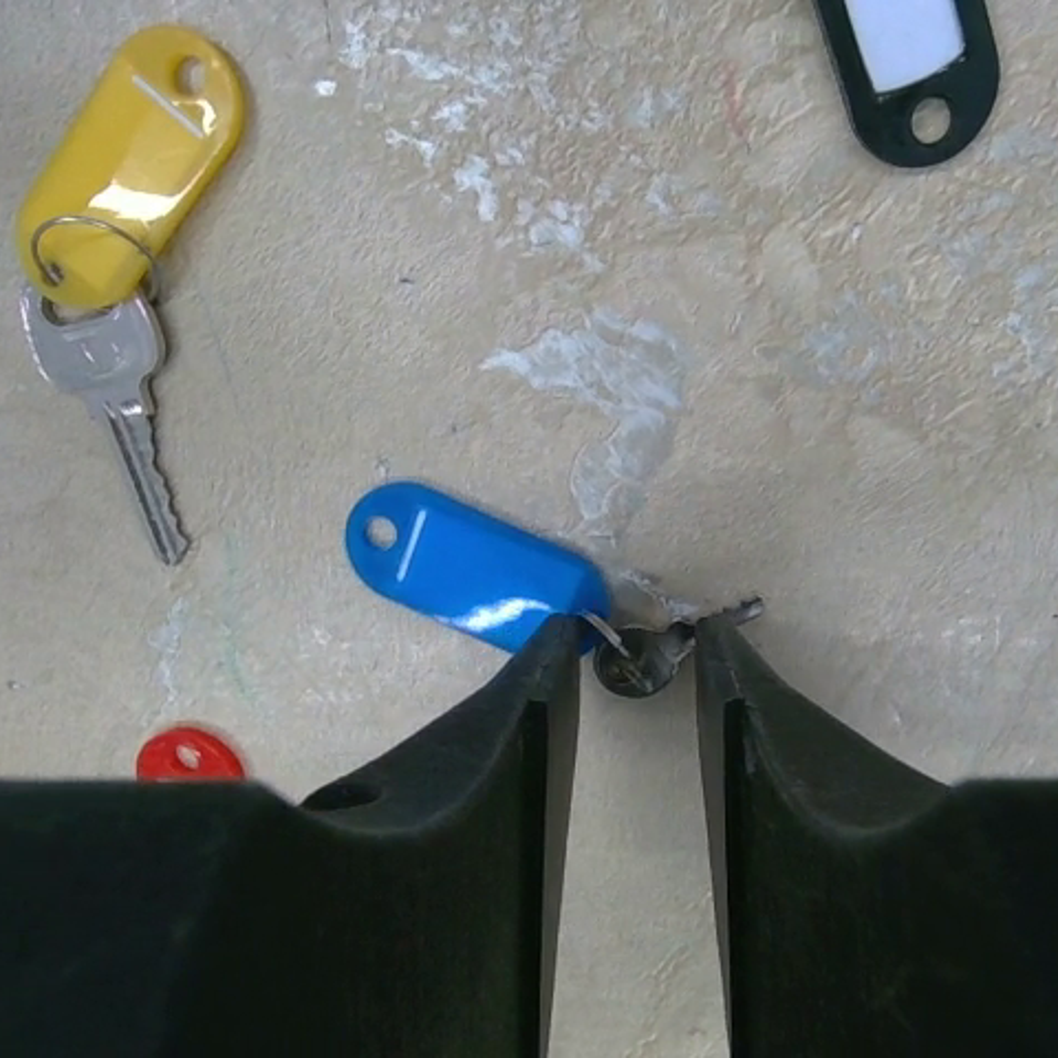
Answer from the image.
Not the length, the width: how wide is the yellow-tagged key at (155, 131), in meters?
About 0.022 meters, judging by the image.
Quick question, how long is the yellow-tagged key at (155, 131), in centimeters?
I'd guess 4.9 centimeters.
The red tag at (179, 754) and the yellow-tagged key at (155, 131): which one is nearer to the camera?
Should be the yellow-tagged key.
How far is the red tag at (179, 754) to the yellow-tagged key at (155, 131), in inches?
4.5 inches or so.
